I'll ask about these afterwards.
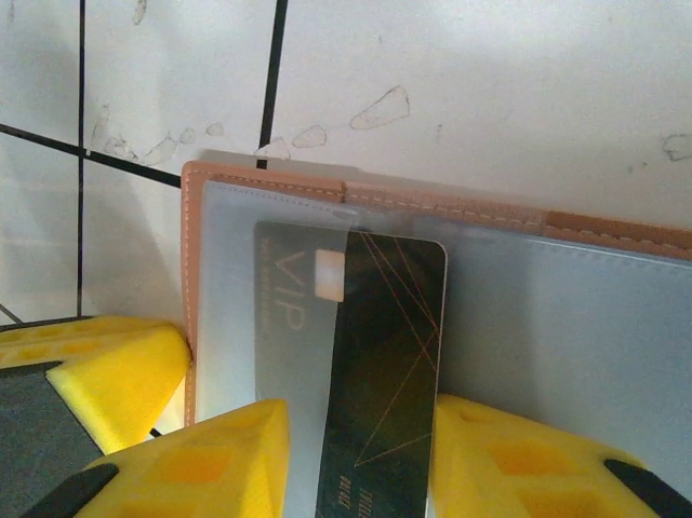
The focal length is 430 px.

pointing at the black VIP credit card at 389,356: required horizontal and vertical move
0.006 metres right, then 0.018 metres up
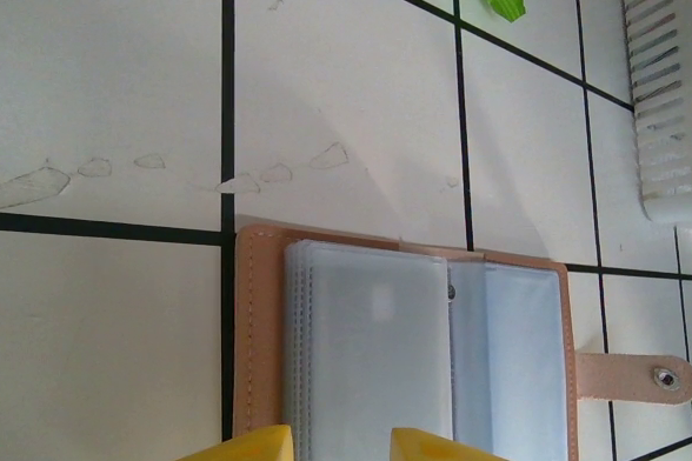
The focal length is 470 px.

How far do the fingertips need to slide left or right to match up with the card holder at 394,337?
0.017 metres right
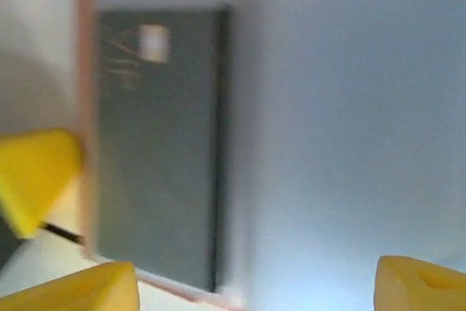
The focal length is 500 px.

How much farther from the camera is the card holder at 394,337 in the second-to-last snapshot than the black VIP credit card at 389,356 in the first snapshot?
0.057 metres
